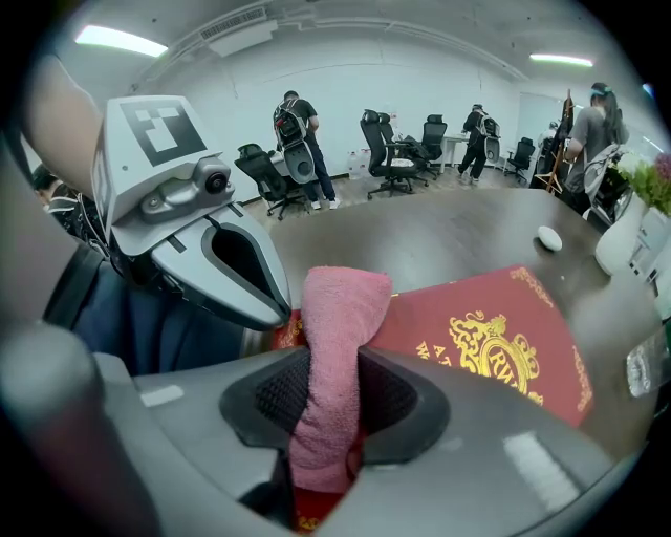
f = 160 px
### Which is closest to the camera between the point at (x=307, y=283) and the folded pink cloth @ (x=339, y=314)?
It's the folded pink cloth @ (x=339, y=314).

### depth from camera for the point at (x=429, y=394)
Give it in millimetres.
Looks like 45 mm.

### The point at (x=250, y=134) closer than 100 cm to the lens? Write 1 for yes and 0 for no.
0

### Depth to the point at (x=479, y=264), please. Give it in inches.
I'd say 7.3 in.

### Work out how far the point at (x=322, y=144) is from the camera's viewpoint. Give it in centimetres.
Somewhere near 233.5 cm.

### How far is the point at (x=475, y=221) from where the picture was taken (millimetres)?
Roughly 253 mm from the viewpoint.

